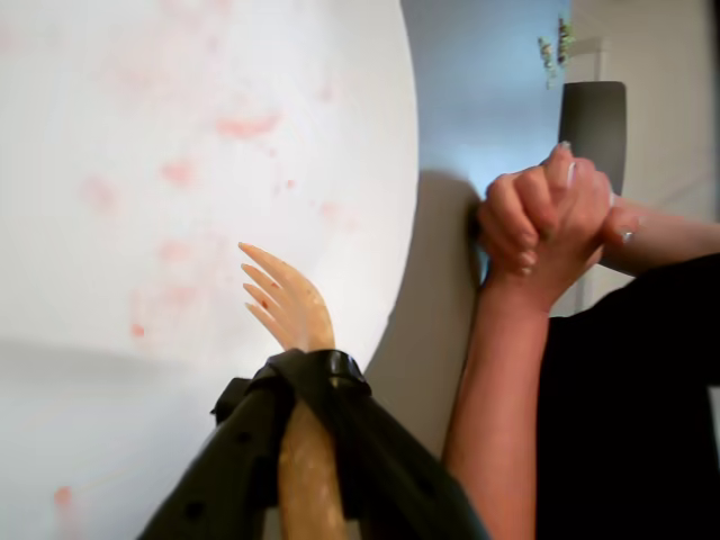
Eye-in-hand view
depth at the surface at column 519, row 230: 0.354 meters
